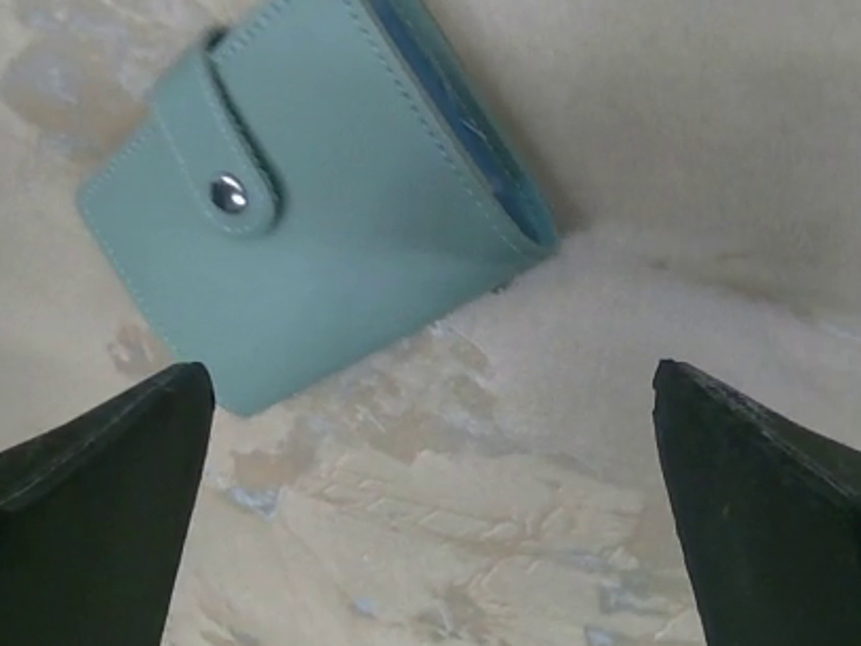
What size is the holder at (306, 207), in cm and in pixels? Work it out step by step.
Real size ≈ 7.9 cm
Opposite edges: (208, 36), (395, 341)
Size in the image = sqrt((395 - 208)^2 + (341 - 36)^2) = 358 px
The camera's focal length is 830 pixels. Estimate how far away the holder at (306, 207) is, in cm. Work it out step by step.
Depth = focal length * real size / size in the image = 830 * 7.9 / 358 = 18.3 cm
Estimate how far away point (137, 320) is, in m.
0.245
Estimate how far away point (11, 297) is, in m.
0.265
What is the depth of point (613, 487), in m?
0.202
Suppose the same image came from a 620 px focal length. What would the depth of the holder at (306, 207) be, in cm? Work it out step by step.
Depth = focal length * real size / size in the image = 620 * 7.9 / 358 = 13.7 cm
